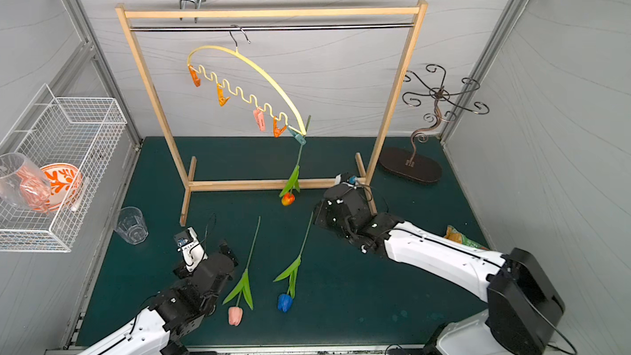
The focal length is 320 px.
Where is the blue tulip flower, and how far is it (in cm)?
(285, 300), 82.5 cm
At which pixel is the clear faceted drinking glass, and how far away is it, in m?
(132, 227), 0.984 m
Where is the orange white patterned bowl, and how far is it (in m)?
(64, 180), 0.690 m
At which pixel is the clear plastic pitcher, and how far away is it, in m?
(8, 175), 0.492 m
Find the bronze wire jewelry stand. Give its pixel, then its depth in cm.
(423, 168), 112.7 cm
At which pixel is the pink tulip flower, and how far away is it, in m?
(235, 314), 0.809 m
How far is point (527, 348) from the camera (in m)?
0.442
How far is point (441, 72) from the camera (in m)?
0.967
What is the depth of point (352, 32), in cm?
95.5
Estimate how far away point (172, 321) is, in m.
0.569
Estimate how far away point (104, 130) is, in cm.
73.1
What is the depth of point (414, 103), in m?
0.867
